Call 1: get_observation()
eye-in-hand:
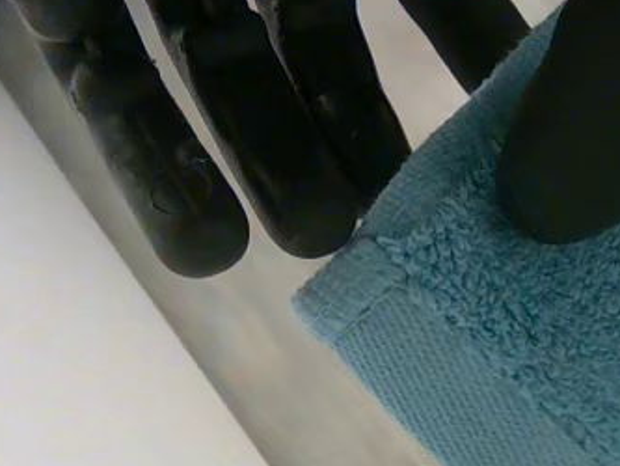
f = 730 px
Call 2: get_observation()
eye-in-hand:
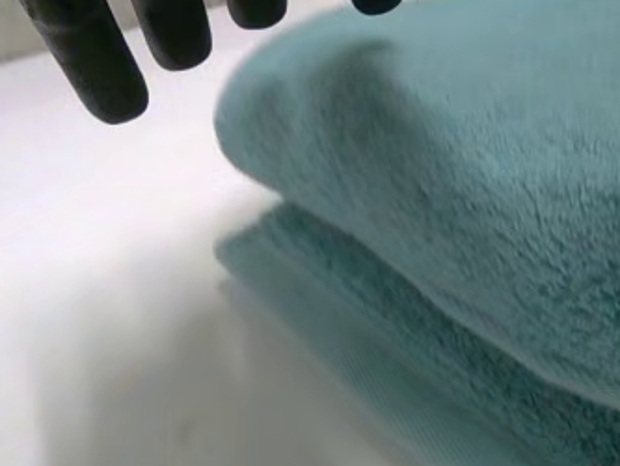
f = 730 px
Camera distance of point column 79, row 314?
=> Roughly 12.3 inches from the viewpoint.
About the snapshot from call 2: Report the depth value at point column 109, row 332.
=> Roughly 11.7 inches.
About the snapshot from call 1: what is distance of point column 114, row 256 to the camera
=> Approximately 32.8 inches.
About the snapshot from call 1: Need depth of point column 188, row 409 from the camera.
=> Point column 188, row 409 sits about 24.7 inches away.
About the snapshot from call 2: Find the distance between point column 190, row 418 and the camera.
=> The depth is 10.0 inches.
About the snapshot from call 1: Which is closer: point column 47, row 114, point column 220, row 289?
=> Point column 220, row 289 is closer.
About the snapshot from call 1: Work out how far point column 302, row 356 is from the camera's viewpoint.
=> Around 27.4 inches.
